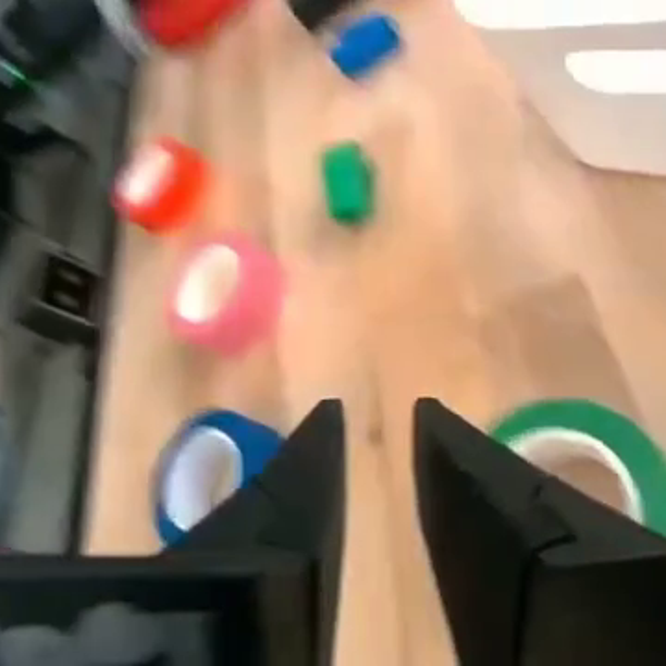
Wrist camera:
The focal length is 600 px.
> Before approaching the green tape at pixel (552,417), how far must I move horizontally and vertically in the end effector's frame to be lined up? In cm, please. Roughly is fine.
Right 5 centimetres, then down 3 centimetres
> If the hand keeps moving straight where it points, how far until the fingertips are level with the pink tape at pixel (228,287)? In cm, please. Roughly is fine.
19 centimetres
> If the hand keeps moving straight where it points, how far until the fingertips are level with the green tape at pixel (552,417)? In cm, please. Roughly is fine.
6 centimetres
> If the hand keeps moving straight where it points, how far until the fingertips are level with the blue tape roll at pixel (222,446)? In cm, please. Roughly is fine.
13 centimetres
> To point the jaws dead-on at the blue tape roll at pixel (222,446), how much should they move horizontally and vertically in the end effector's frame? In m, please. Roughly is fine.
Left 0.06 metres, then down 0.08 metres
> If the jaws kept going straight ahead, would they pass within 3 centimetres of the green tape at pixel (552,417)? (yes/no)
No
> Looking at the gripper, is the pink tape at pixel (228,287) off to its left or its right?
Left
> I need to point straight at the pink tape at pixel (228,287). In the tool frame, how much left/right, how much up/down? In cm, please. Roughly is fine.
Left 6 centimetres, then down 3 centimetres
